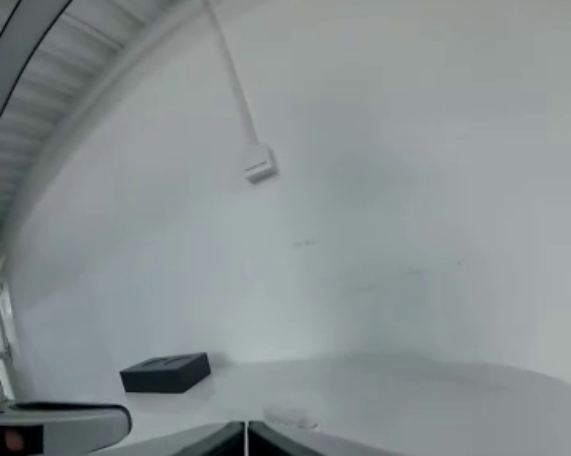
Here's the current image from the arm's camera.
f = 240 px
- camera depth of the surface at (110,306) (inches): 34.6
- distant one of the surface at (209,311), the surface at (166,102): surface at (166,102)
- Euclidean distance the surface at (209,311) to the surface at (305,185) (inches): 19.1
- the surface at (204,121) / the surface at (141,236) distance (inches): 19.6
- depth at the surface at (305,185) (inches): 27.3
